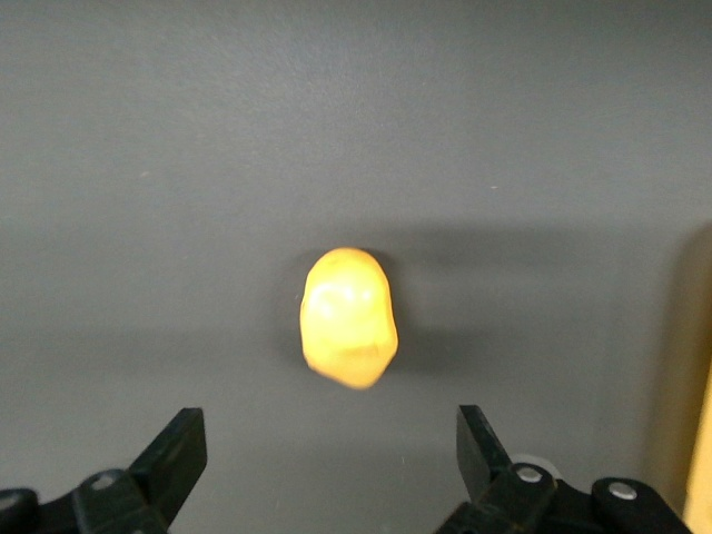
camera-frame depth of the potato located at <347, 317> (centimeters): 26.5
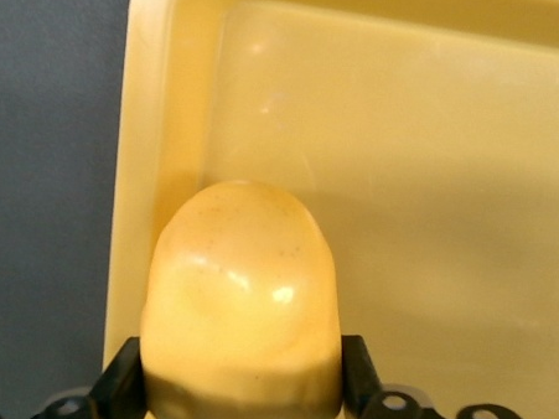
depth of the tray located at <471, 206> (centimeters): 18.7
